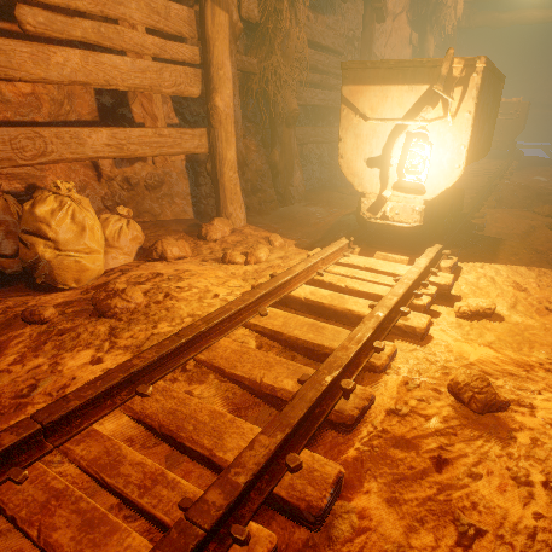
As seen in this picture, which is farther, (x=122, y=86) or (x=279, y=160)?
(x=279, y=160)

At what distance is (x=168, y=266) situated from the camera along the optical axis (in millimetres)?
3290

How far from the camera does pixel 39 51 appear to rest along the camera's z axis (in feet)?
9.26

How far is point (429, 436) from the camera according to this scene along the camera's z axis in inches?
54.8

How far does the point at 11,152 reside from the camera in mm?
2788

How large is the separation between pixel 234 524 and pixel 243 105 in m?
4.83

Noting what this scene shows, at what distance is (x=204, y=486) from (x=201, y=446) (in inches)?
5.0

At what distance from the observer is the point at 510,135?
975 cm

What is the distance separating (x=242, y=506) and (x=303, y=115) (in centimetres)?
636

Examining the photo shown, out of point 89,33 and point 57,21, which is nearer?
point 57,21

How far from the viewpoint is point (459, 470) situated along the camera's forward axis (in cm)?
121

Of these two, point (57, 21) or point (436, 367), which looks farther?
point (57, 21)

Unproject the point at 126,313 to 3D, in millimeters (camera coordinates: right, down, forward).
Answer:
(-846, 220, 2288)

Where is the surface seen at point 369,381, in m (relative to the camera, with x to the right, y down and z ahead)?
(0.44, 0.49, 1.76)

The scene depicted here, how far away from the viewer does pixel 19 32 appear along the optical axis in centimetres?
301

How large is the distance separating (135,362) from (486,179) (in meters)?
7.30

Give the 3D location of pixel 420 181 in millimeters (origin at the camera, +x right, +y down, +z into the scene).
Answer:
(1003, -643, 2601)

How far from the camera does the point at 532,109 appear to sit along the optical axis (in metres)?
17.2

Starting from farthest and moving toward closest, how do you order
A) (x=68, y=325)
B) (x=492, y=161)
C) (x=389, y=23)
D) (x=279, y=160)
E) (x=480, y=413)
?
1. (x=492, y=161)
2. (x=389, y=23)
3. (x=279, y=160)
4. (x=68, y=325)
5. (x=480, y=413)

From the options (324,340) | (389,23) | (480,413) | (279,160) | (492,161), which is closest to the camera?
(480,413)

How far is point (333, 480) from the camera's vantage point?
1.20m

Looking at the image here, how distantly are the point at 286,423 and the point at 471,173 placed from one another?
8.30 meters

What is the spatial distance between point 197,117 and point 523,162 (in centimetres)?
1231
